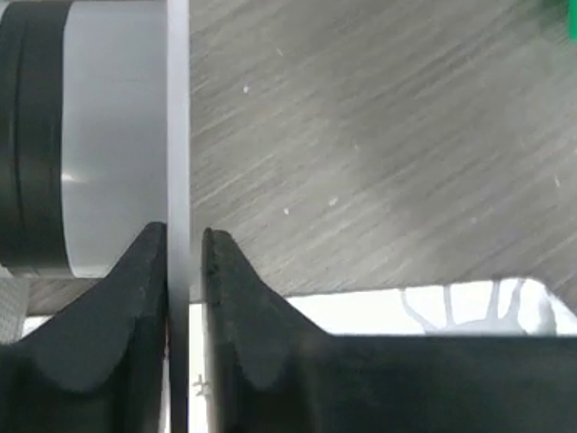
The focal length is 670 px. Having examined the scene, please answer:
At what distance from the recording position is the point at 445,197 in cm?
31.8

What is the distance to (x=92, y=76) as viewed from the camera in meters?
0.163

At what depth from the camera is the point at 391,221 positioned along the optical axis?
1.030 feet

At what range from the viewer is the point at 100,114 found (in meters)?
0.161

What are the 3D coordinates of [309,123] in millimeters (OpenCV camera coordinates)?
(9, -42, 306)

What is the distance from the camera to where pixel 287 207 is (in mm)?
306

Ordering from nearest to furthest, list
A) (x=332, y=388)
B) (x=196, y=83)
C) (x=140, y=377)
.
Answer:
1. (x=332, y=388)
2. (x=140, y=377)
3. (x=196, y=83)

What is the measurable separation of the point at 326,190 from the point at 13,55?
0.172 m

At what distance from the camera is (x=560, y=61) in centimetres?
32.5

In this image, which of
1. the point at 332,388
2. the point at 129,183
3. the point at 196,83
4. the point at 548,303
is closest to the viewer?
the point at 332,388

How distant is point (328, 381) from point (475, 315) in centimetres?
29.5

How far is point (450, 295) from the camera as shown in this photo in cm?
31.8

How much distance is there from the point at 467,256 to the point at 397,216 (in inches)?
1.45

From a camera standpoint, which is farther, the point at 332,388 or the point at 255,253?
the point at 255,253

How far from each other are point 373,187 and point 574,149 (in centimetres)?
9.6

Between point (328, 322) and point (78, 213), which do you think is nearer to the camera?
point (78, 213)

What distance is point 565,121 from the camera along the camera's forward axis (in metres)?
0.326

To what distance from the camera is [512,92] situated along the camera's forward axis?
32.1cm

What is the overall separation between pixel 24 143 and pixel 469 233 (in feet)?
0.719

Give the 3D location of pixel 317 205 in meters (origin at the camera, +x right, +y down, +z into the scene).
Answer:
(0.012, -0.005, 0.308)

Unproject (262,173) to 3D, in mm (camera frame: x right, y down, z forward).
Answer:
(-12, -20, 303)

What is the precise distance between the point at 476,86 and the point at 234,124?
113mm

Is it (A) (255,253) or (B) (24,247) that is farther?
(A) (255,253)
